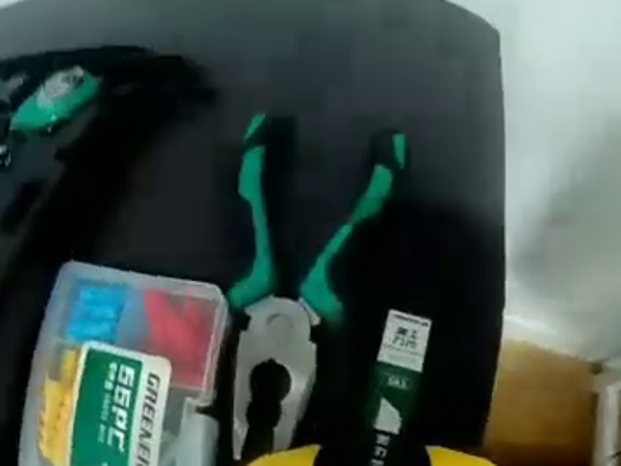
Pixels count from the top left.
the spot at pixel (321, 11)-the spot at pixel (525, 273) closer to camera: The spot at pixel (321, 11).
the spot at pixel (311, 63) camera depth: 208 mm.
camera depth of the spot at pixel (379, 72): 210 mm.
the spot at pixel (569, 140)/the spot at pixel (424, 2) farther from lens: The spot at pixel (569, 140).
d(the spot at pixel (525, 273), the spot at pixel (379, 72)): 637 mm.
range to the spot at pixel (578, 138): 385 mm.
